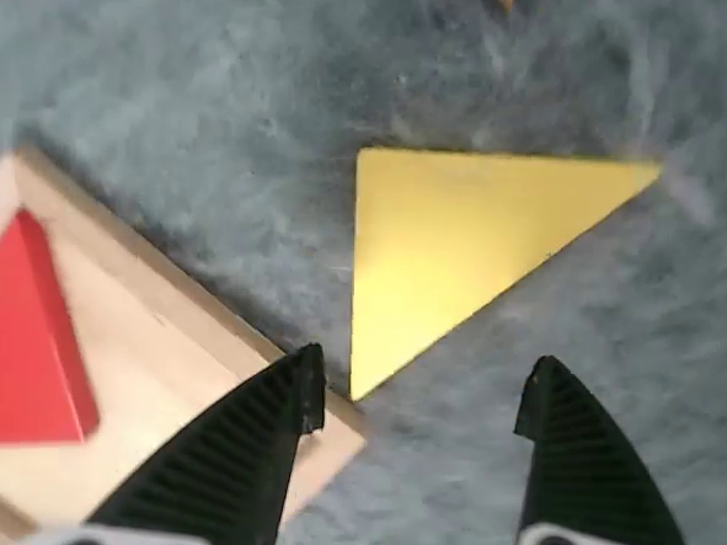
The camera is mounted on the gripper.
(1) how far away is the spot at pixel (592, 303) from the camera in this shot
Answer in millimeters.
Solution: The camera is 149 mm from the spot at pixel (592, 303).
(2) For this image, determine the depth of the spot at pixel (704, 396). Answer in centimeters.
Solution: The spot at pixel (704, 396) sits about 15.3 cm away.
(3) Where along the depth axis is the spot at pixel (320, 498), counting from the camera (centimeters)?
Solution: Somewhere near 18.3 cm.
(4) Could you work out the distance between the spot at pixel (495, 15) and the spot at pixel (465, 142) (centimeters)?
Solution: Straight line: 2.9 cm.
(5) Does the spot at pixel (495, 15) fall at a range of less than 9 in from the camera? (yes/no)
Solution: yes
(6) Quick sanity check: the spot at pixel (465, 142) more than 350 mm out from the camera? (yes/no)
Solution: no
